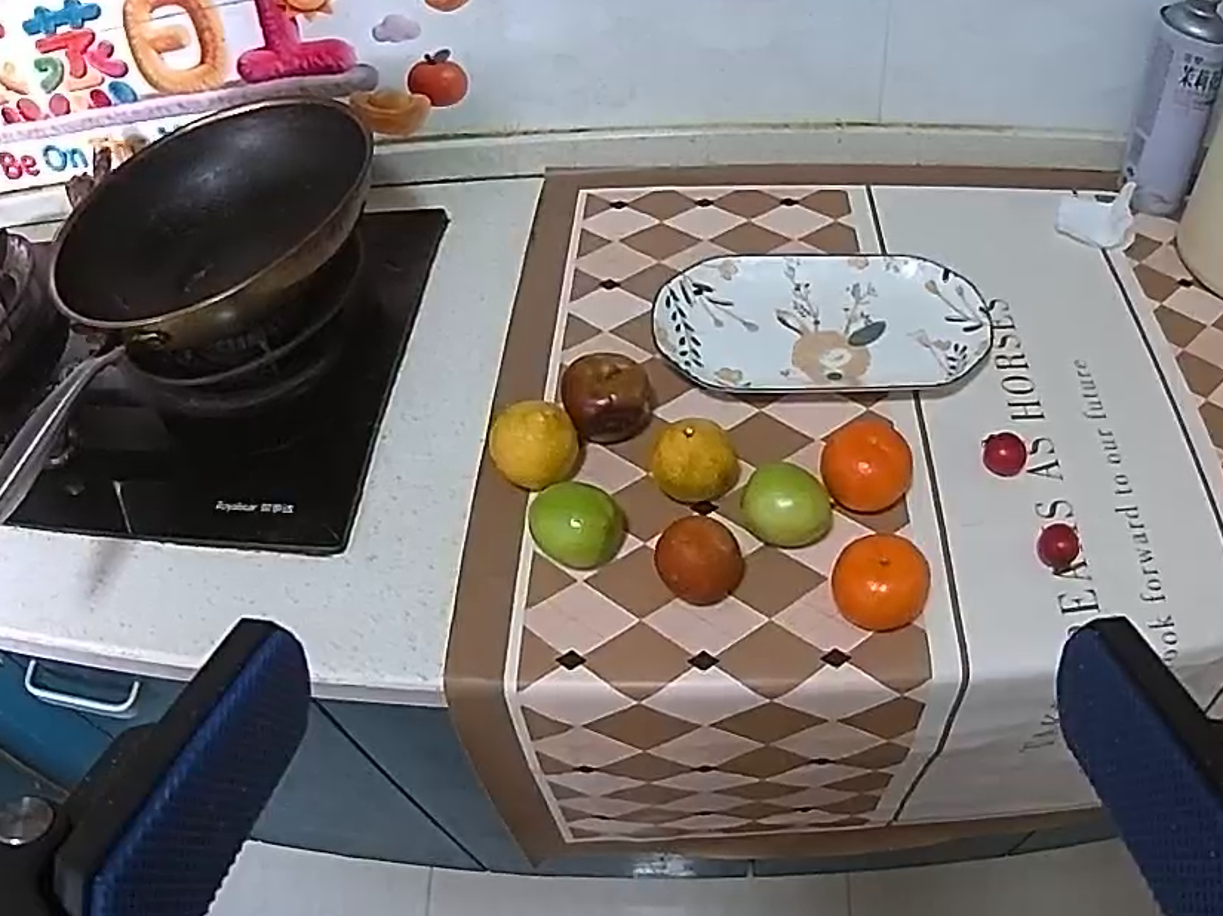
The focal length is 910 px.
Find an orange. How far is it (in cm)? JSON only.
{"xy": [876, 578], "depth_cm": 55.7}
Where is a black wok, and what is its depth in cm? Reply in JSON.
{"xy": [200, 237], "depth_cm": 78.1}
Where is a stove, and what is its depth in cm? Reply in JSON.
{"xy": [249, 445], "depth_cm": 68.9}
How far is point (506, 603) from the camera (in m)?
0.593
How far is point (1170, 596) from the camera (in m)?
0.567
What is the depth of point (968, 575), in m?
0.593
